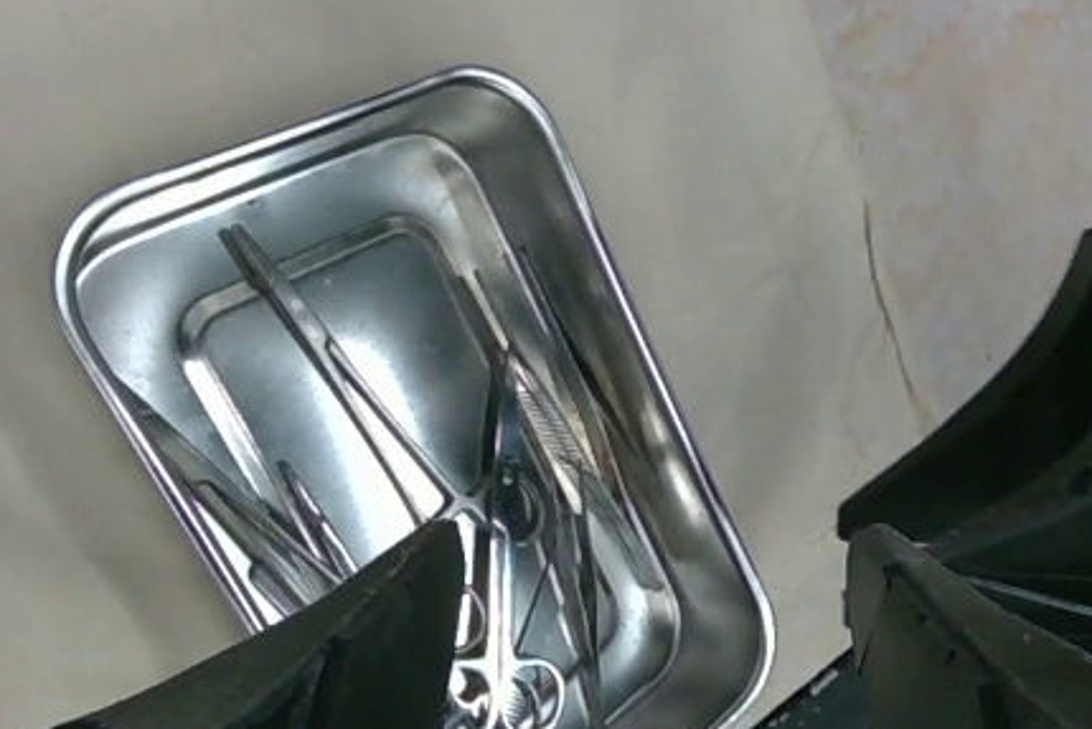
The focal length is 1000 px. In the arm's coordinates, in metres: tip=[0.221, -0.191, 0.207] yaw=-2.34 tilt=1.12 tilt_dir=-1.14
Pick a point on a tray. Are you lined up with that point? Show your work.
Tray: pixel (499, 402)
Spot straight below the gripper: (292, 551)
Offset right in the picture ≈ 0.070 m
Offset up in the picture ≈ 0.053 m
Picture right, in the arm's axes = (cos(yaw), sin(yaw)) = (cos(-2.34), sin(-2.34)) = (-0.696, -0.718)
Picture up, in the arm's axes = (-sin(yaw), cos(yaw)) = (0.718, -0.696)
Move = offset right * picture right + offset up * picture up = 0.070 * (-0.696, -0.718) + 0.053 * (0.718, -0.696) = (-0.011, -0.087) m
Goal = tip + move = (0.221, -0.191) + (-0.011, -0.087) = (0.210, -0.278) m
Length of the move = sqrt((-0.011)^2 + (-0.087)^2) = 0.088 m
Lined up (within 0.02 m)? 0.088 >= 0.02, so no
